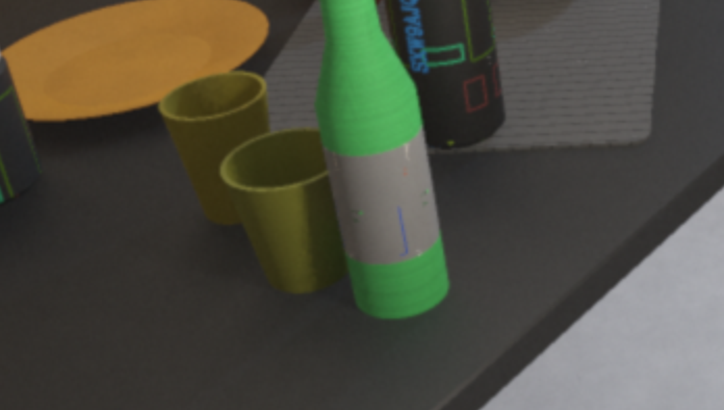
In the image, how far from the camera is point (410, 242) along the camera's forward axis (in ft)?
2.525

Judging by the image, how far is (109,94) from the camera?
1165 mm

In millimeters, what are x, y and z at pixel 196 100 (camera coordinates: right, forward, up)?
(-119, 942, 76)

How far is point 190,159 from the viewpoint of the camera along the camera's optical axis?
905 millimetres

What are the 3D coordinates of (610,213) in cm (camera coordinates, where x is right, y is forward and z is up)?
(16.7, 85.4, -0.6)

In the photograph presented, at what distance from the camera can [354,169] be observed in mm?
744

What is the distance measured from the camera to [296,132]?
853 mm

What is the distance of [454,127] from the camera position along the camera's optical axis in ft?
3.117

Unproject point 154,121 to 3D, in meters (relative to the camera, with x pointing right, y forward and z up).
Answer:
(-0.175, 1.108, 0.071)

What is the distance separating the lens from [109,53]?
1.255 meters

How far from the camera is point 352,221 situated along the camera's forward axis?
30.20 inches

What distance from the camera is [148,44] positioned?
1.257 meters
